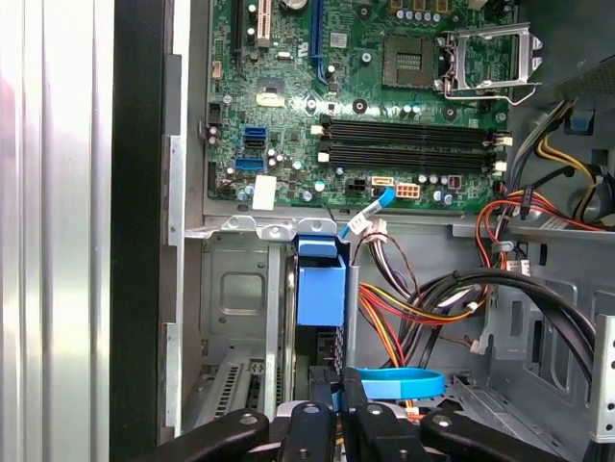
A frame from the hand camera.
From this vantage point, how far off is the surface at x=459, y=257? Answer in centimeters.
32.7
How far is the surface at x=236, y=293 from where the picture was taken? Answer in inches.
12.6
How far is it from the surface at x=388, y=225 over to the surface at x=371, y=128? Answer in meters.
0.081
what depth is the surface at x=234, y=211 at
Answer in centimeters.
30.9
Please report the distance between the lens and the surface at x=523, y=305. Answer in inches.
10.9
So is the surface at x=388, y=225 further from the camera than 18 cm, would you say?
yes
